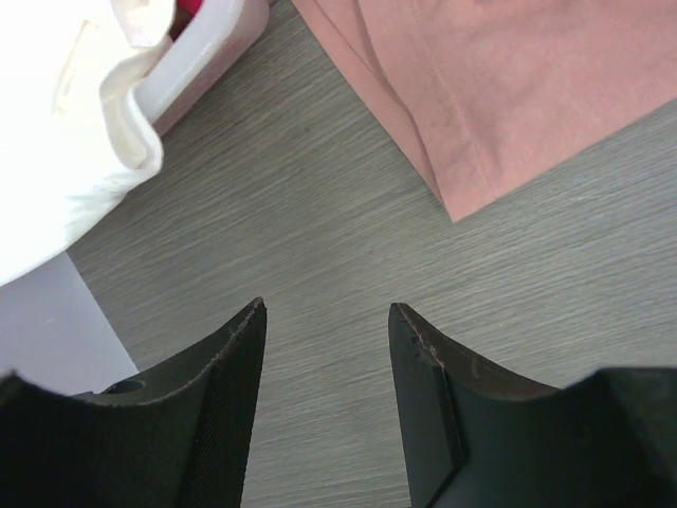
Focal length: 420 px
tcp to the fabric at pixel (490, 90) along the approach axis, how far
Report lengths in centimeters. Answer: 12.0 cm
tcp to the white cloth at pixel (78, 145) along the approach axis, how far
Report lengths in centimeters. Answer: 4.8 cm
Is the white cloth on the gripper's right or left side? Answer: Left
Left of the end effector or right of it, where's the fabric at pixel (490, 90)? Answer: Right
